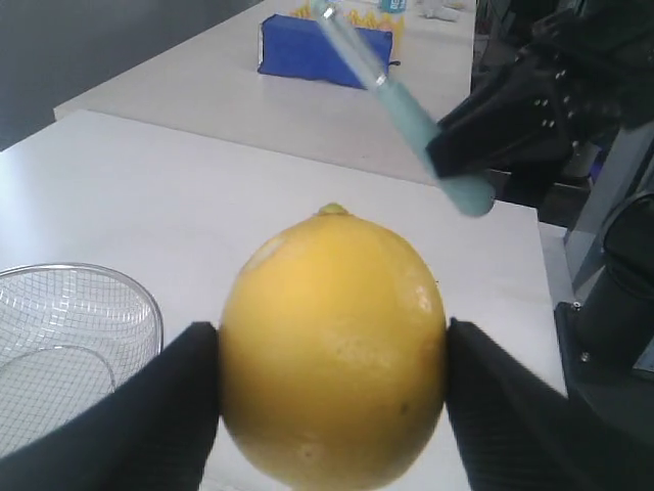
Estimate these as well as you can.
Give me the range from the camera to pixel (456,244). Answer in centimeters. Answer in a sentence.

From the lens, pixel (456,244) is about 63.2 cm away.

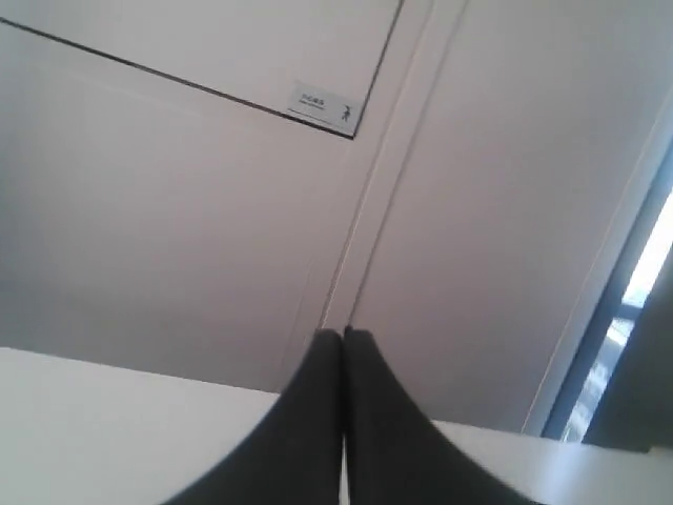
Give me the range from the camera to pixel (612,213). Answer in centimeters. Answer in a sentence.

From the lens, pixel (612,213) is about 103.1 cm away.

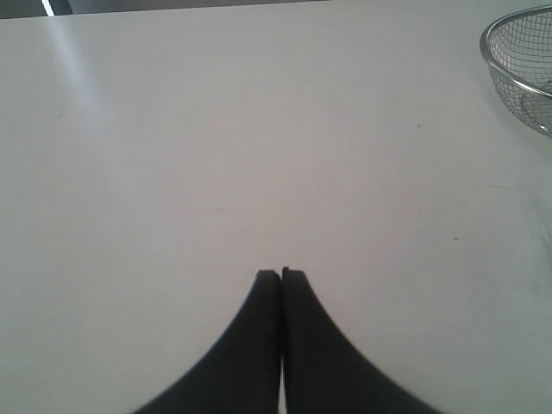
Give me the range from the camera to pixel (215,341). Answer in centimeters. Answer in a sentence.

From the lens, pixel (215,341) is about 24.3 cm away.

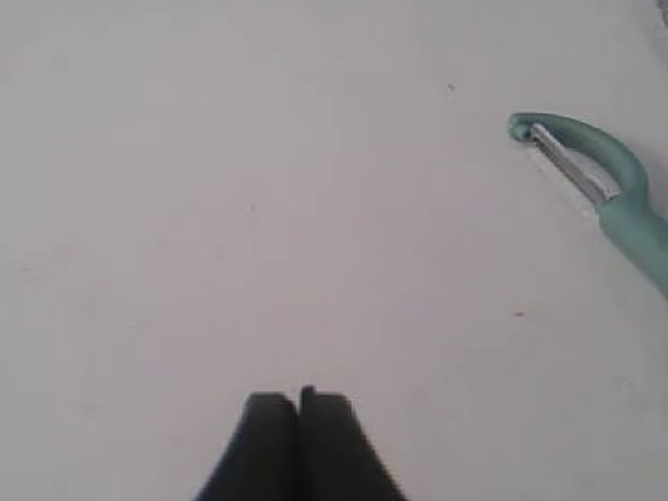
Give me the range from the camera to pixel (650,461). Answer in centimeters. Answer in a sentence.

From the lens, pixel (650,461) is about 26.5 cm away.

